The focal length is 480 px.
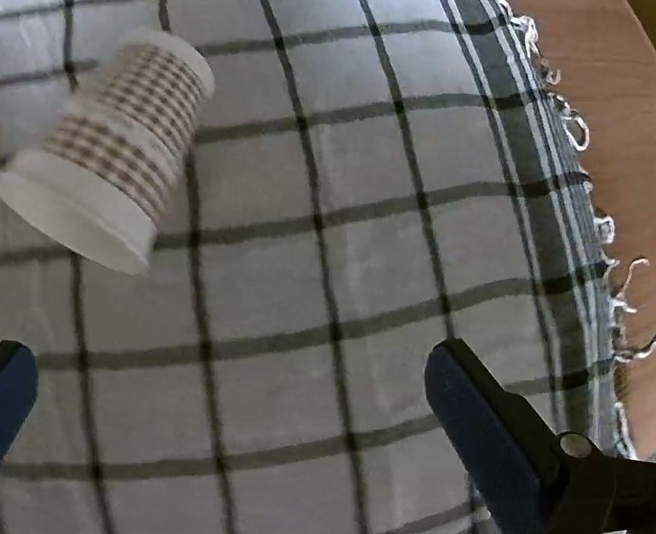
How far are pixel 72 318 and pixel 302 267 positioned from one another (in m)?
0.112

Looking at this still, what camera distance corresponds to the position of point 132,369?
0.657ft

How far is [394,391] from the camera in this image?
0.223 m

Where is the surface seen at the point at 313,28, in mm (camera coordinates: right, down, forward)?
(-4, -137, 251)

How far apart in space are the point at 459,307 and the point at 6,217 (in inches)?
9.24

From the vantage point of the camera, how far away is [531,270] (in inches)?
9.87

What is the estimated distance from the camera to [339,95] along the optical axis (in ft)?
0.805

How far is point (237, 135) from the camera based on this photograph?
230mm

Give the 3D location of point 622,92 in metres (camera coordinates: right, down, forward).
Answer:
(0.244, -0.125, 0.308)

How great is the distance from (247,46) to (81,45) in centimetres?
9.7

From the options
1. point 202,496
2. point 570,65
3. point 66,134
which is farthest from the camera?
point 570,65

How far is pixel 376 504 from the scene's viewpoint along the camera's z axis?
0.695 feet

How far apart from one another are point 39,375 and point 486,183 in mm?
252

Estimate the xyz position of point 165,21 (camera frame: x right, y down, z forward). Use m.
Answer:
(-0.090, -0.140, 0.234)

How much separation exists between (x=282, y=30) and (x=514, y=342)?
0.216 metres

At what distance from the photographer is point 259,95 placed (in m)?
0.236

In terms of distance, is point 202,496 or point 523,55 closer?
point 202,496

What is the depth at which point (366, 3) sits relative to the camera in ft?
0.861

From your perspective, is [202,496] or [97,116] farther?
[202,496]

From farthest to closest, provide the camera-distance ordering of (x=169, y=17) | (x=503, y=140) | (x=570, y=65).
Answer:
(x=570, y=65) → (x=503, y=140) → (x=169, y=17)

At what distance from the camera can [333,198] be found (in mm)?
234

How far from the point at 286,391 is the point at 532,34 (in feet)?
0.910

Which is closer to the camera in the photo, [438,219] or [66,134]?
[66,134]
